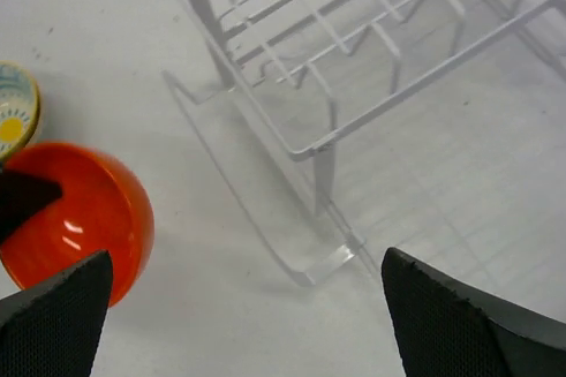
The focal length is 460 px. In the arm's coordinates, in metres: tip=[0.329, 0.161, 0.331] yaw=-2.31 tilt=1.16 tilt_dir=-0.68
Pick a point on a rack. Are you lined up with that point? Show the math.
Rack: at (353, 151)
Going straight down, the gripper lands at: (298, 299)
Offset right in the image ~ 0.063 m
Offset up in the image ~ 0.152 m
Image right, in the arm's axes = (cos(yaw), sin(yaw)) = (cos(-2.31), sin(-2.31)) = (-0.674, -0.739)
Image up, in the arm's axes = (-sin(yaw), cos(yaw)) = (0.739, -0.674)
Move = offset right * image right + offset up * image up = 0.063 * (-0.674, -0.739) + 0.152 * (0.739, -0.674) = (0.070, -0.149) m
Goal = tip + move = (0.329, 0.161) + (0.070, -0.149) = (0.399, 0.012) m
Length of the move = sqrt(0.070**2 + (-0.149)**2) = 0.165 m
Lined up (within 0.02 m)? 0.165 >= 0.02, so no
